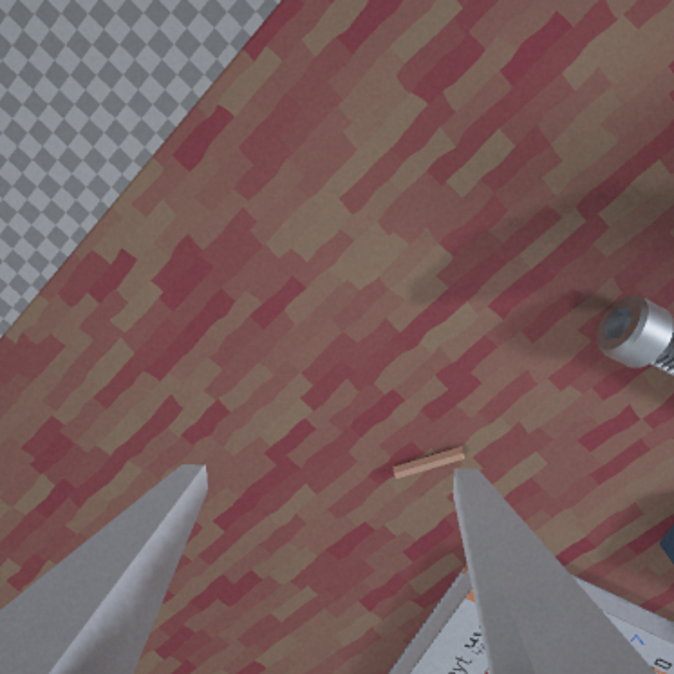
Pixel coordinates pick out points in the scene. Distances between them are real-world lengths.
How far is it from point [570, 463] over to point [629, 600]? 10.1cm
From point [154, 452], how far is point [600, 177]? 27.6cm
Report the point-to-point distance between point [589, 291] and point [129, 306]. 23.5cm
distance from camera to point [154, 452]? 28.2cm
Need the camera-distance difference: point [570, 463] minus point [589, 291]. 3.6cm
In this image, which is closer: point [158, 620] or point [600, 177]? point [600, 177]
